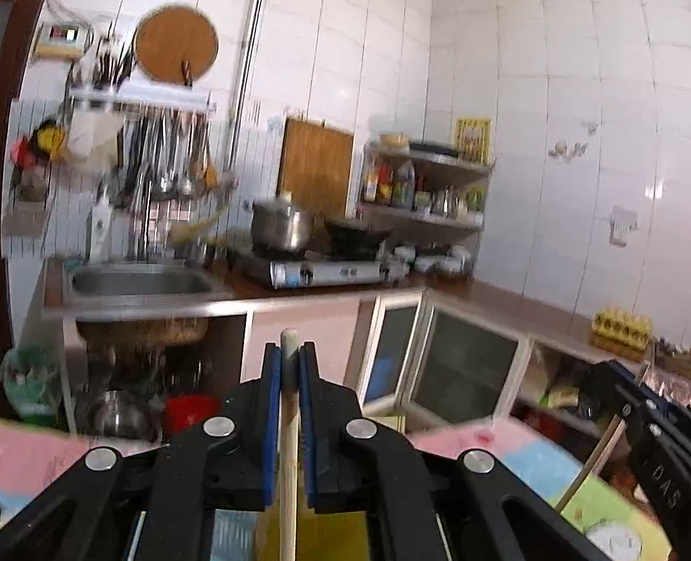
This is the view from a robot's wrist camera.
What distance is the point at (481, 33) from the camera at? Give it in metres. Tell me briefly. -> Estimated at 2.0 m.
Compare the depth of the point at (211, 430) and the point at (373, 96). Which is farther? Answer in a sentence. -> The point at (373, 96) is deeper.
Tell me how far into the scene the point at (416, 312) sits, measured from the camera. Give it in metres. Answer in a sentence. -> I'd estimate 1.8 m.
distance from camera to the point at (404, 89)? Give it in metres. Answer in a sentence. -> The depth is 2.2 m.
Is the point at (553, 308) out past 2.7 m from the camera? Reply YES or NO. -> NO
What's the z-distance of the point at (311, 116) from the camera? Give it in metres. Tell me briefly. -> Looks like 1.8 m.
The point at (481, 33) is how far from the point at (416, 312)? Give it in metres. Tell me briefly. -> Estimated: 1.8 m.
